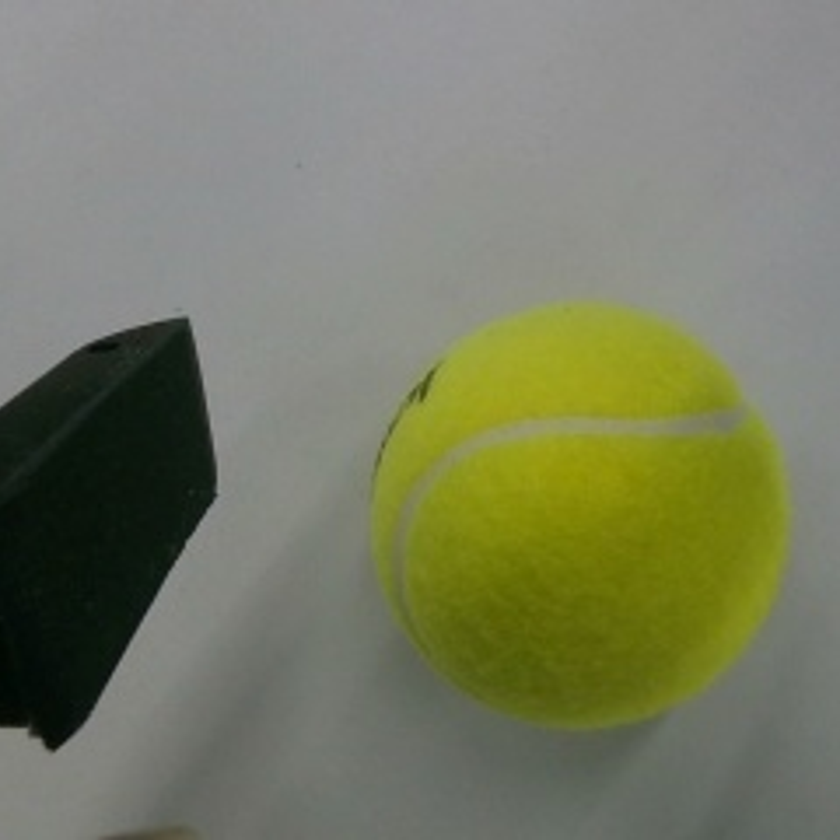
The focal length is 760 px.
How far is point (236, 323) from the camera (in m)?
0.16
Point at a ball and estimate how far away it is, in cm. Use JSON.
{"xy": [579, 512], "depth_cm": 9.4}
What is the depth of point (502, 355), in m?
0.10
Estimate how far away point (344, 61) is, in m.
0.18
